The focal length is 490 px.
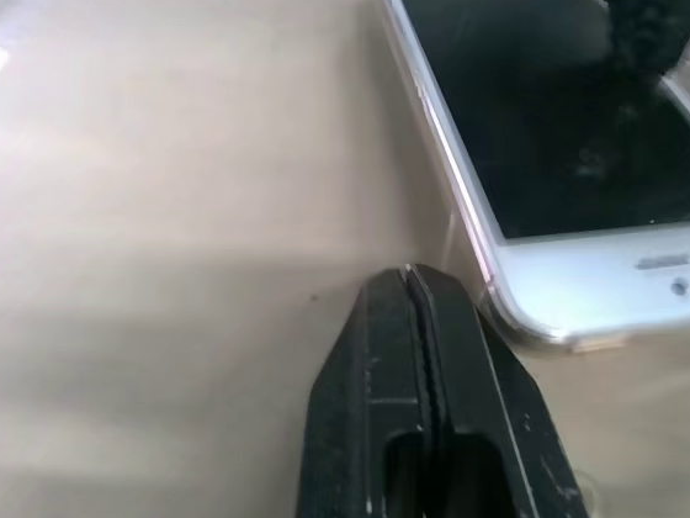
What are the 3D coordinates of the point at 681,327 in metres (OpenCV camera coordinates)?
(0.058, 0.012, 0.081)

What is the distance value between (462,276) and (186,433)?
0.057m

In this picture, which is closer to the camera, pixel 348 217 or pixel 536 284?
pixel 536 284

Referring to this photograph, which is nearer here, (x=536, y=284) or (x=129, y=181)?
(x=536, y=284)

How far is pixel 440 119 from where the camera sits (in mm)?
102

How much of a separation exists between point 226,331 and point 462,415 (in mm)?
53

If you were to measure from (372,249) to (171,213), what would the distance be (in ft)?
0.150

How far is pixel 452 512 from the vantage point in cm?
6.0

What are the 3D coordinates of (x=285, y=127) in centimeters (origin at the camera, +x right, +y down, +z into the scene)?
(-1.5, -3.4, 12.5)

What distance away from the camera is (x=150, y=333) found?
0.095m

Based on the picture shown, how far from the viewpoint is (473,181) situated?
94 millimetres

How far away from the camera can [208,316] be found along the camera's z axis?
0.097 meters

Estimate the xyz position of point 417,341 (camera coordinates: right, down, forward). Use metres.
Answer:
(0.010, 0.011, 0.068)

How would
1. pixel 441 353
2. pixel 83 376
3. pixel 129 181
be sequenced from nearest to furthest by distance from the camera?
pixel 441 353 < pixel 83 376 < pixel 129 181

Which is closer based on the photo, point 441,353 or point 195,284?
point 441,353

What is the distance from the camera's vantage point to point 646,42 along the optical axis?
10.6 centimetres

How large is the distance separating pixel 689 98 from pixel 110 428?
0.145 metres

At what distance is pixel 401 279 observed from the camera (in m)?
0.081

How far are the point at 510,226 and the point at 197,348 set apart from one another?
0.063 metres

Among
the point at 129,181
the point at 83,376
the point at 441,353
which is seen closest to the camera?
the point at 441,353

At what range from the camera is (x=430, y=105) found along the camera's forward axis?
0.340 feet

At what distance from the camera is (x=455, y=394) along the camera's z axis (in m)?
0.060

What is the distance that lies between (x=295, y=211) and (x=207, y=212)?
0.020 m
